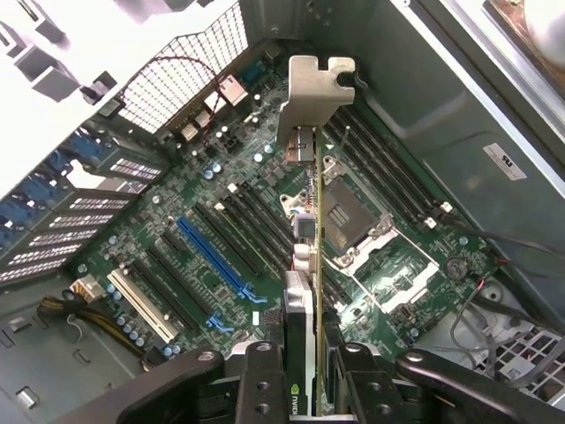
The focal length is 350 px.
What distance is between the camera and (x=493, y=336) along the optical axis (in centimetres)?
35.2

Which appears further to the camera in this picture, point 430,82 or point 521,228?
point 521,228

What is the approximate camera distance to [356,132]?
33.2 cm

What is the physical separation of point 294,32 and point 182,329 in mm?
285

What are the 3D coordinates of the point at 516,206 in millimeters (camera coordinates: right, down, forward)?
(174, -7, 255)

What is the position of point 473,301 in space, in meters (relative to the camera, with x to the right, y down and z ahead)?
(0.194, 0.086, 0.348)

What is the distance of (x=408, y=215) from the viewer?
1.084 feet

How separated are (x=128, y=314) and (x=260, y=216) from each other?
6.39 inches

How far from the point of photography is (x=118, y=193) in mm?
292

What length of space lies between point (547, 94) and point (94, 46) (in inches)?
18.40

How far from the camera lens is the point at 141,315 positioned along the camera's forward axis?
33.9 centimetres

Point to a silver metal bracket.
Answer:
(313, 93)

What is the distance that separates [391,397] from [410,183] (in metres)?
0.282

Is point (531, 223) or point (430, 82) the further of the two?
point (531, 223)

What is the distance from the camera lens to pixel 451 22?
184 millimetres

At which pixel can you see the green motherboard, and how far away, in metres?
[160,203], 0.338 metres

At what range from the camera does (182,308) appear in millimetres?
337

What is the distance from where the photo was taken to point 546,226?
23.8cm

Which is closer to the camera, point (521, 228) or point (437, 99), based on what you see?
point (437, 99)
